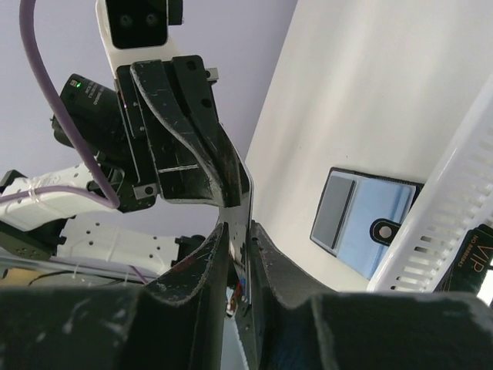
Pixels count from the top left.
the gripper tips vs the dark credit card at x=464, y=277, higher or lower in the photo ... higher
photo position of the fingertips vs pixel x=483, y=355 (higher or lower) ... higher
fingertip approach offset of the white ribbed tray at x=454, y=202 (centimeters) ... 5
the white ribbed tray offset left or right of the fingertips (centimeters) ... right by 16
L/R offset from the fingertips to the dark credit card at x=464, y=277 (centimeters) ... right by 16
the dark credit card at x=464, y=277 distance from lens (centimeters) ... 21
